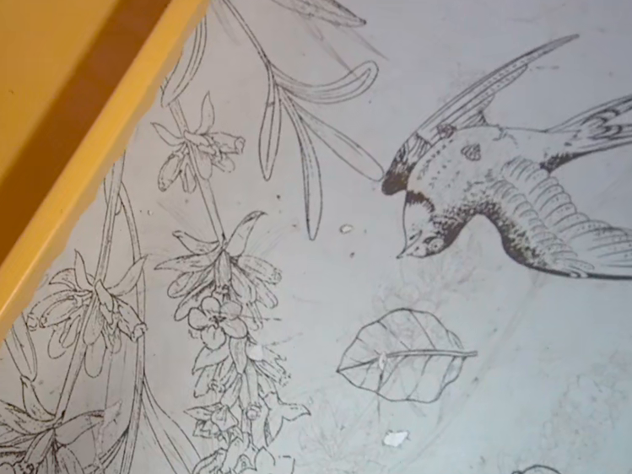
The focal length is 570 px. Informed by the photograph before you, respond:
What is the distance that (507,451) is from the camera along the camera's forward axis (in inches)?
9.13

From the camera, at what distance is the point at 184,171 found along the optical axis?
0.232 metres

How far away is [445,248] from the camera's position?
0.826 feet

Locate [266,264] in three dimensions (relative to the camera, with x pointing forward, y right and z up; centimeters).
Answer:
(22.9, -2.0, -1.0)

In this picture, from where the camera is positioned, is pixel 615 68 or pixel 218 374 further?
pixel 615 68

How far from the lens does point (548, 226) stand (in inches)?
10.50

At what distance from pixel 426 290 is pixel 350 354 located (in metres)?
0.038

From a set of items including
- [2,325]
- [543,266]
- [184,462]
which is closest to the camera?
[2,325]

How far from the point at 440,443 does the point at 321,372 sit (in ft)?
0.151

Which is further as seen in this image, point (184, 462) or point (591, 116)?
point (591, 116)

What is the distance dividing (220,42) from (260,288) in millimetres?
105

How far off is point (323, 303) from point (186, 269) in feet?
0.175

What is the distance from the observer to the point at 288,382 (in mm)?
217

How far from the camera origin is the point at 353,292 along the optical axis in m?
0.236

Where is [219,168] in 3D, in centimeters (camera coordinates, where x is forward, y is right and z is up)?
(23.7, -3.9, 2.7)

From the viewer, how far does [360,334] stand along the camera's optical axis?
0.231 metres

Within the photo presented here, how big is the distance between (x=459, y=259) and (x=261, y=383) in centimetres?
9.0

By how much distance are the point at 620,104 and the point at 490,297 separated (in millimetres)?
99

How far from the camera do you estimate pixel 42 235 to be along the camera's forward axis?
0.137 m

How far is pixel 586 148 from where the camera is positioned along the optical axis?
283mm

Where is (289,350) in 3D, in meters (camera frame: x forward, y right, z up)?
(0.221, -0.011, -0.040)

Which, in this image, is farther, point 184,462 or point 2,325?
point 184,462

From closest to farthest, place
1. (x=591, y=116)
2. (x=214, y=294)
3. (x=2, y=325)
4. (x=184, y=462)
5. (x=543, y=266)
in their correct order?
(x=2, y=325), (x=184, y=462), (x=214, y=294), (x=543, y=266), (x=591, y=116)
